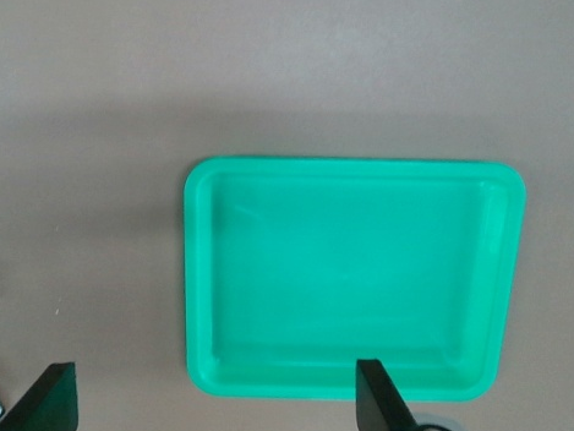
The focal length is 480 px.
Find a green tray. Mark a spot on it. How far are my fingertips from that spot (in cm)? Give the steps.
Where the fingertips would meet: pixel (216, 369), depth ≈ 16.4 cm
Green tray: pixel (324, 262), depth ≈ 50.4 cm
Ahead = object depth − fingertip depth = 50.4 − 16.4 = 34.0 cm
Right of the fingertips ≈ 9.3 cm
Down from the fingertips ≈ 1.0 cm
Distance = √(ahead² + right² + down²) = √(34.0² + 9.3² + 1.0²) = 35.3 cm
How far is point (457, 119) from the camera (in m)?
0.464
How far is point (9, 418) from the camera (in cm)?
11.6
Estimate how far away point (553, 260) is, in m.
0.497
